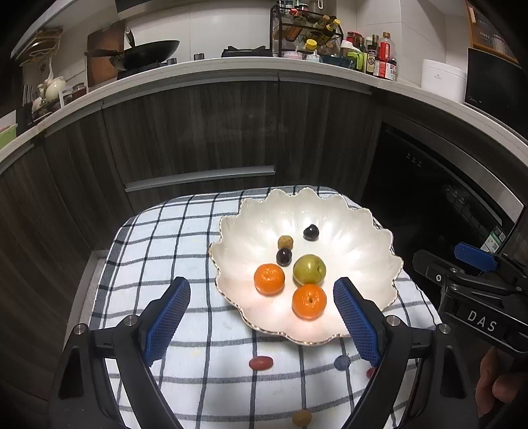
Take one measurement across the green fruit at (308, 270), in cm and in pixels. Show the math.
Real span ≈ 4.8 cm
Edges: (292, 270), (326, 270)
Span in pixels = 326 − 292 = 34 px
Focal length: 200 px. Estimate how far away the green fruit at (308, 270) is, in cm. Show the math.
Depth = focal length × real span ÷ span in pixels = 200 × 4.8 ÷ 34 = 28.2 cm
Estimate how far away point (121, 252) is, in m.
0.332
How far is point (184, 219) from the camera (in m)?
0.411
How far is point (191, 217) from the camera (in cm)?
41.6
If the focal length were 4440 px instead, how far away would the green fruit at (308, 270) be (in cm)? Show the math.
Depth = focal length × real span ÷ span in pixels = 4440 × 4.8 ÷ 34 = 626.8 cm
